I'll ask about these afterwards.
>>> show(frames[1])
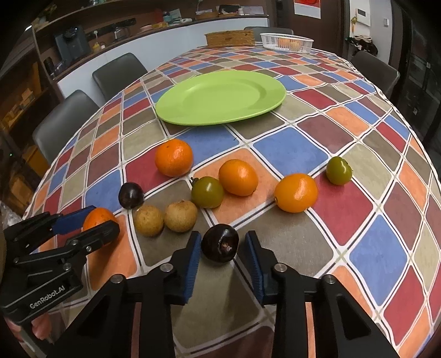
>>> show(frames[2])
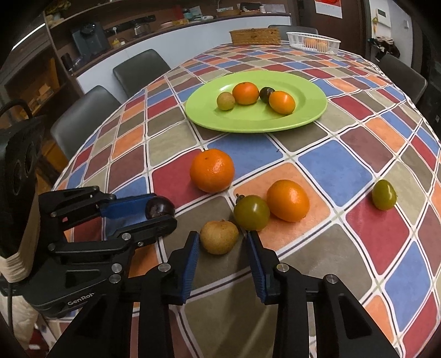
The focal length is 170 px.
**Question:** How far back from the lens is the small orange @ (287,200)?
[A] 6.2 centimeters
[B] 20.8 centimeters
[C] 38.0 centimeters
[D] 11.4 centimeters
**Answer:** [D] 11.4 centimeters

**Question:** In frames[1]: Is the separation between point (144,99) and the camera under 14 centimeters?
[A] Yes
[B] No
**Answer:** [B] No

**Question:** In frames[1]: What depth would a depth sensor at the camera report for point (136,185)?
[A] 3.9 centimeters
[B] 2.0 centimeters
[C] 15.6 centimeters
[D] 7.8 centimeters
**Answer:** [C] 15.6 centimeters

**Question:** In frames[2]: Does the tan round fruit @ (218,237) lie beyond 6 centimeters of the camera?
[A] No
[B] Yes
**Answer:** [B] Yes

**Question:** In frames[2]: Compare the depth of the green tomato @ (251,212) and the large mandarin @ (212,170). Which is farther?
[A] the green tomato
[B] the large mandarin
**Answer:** [B] the large mandarin

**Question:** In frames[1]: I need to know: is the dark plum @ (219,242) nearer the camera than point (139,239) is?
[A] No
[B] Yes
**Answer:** [B] Yes

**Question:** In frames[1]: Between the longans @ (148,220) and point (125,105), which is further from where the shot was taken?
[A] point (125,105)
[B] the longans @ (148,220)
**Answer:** [A] point (125,105)

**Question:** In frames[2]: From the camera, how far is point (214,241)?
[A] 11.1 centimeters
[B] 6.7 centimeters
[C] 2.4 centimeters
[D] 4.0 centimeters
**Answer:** [A] 11.1 centimeters

